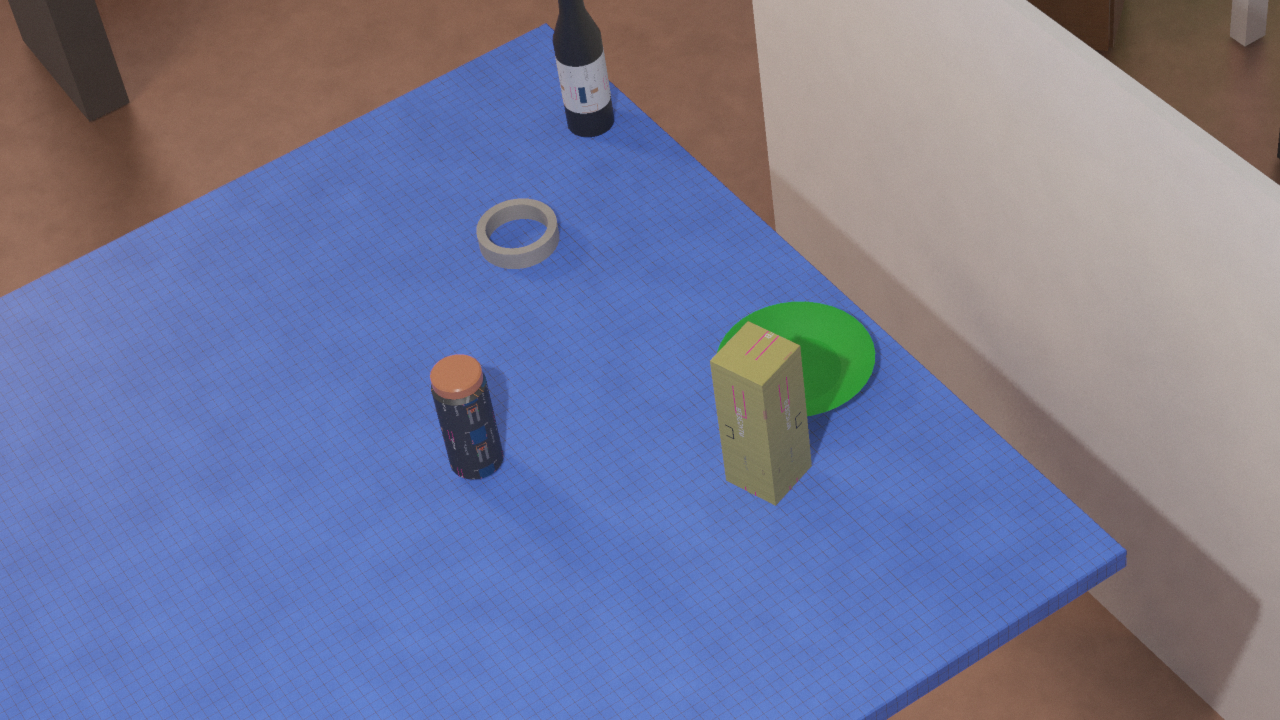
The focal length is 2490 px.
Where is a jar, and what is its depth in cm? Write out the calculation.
Pixel: (466, 416)
Edges: (439, 423), (493, 410)
Apparent size = √((493 - 439)² + (423 - 410)²) = 56 px
Real size ≈ 6.0 cm
Depth = focal length · real size / apparent size = 2490 · 6.0 / 56 = 266.8 cm
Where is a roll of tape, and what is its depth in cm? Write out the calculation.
Pixel: (521, 253)
Edges: (478, 241), (557, 225)
Apparent size = √((557 - 478)² + (241 - 225)²) = 81 px
Real size ≈ 9.7 cm
Depth = focal length · real size / apparent size = 2490 · 9.7 / 81 = 298.2 cm
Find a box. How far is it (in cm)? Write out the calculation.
Pixel: (761, 412)
Edges: (717, 417), (805, 409)
Apparent size = √((805 - 717)² + (417 - 409)²) = 88 px
Real size ≈ 9.3 cm
Depth = focal length · real size / apparent size = 2490 · 9.3 / 88 = 263.1 cm
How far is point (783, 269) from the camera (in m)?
2.917
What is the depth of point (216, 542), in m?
2.725
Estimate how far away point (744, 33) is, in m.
4.418
